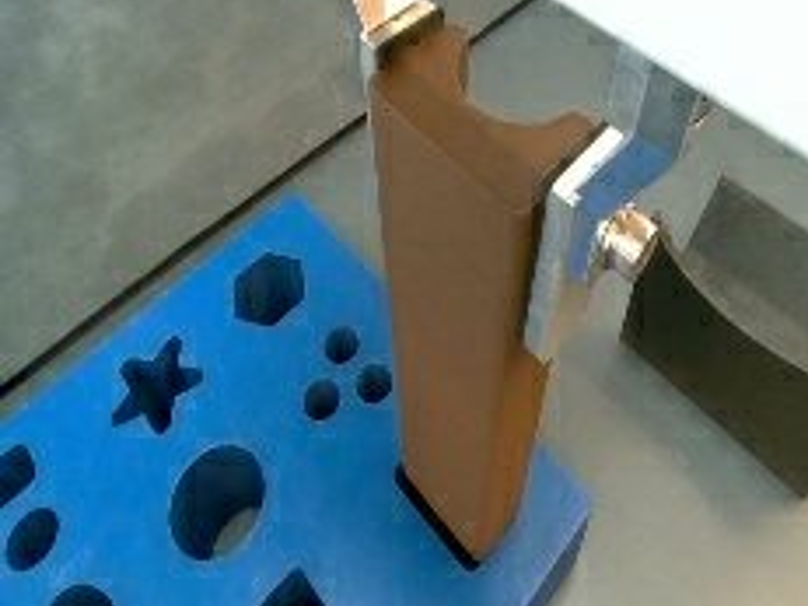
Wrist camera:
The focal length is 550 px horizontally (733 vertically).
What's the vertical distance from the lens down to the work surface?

~0.269 m

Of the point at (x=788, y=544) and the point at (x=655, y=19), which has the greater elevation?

the point at (x=655, y=19)

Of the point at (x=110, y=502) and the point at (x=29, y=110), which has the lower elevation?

the point at (x=110, y=502)

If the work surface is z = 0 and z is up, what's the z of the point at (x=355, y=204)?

~0.000 m

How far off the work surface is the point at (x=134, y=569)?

~0.048 m

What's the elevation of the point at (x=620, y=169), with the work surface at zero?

~0.202 m

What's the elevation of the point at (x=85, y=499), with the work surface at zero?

~0.048 m

